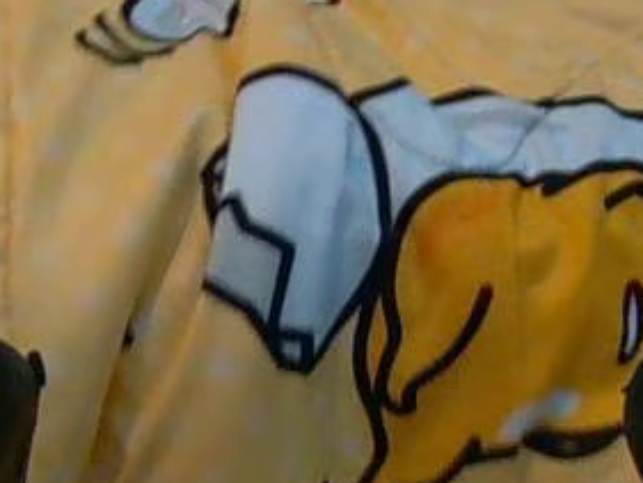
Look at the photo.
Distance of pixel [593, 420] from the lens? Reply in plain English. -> Along the camera's viewing axis, pixel [593, 420] is 0.353m out.
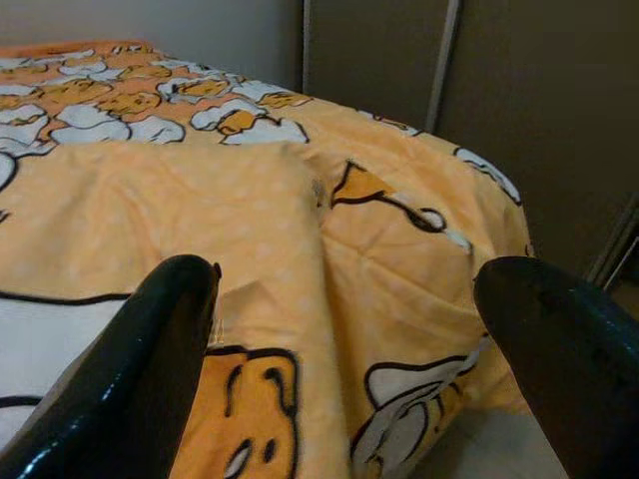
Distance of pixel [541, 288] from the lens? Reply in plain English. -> Along the camera's viewing axis, pixel [541, 288] is 0.078m out.
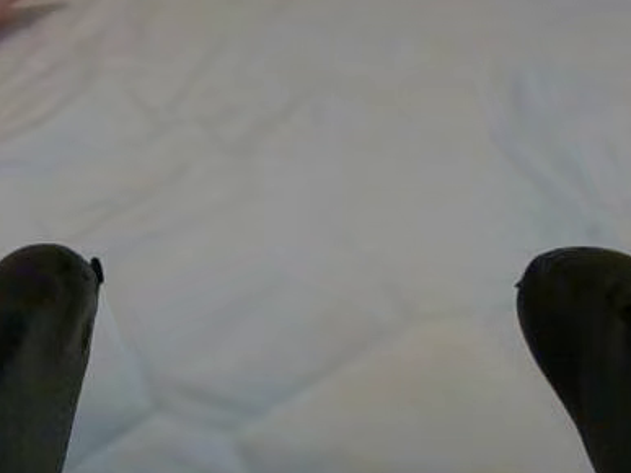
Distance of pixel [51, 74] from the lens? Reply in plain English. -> Along the camera's viewing axis, pixel [51, 74] is 0.512m out.
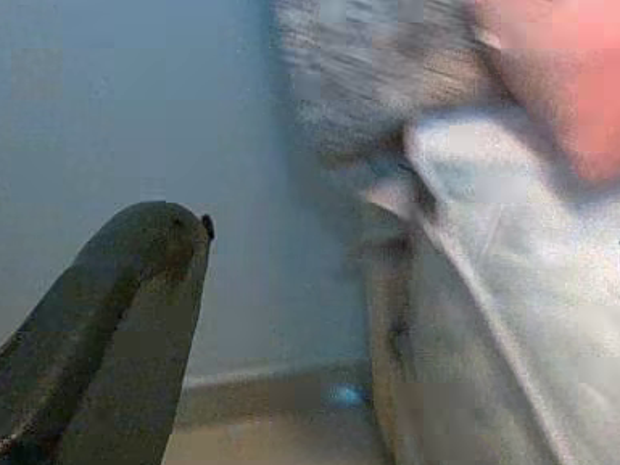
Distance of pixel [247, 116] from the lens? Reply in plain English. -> Along the camera's viewing axis, pixel [247, 116] is 0.829m out.
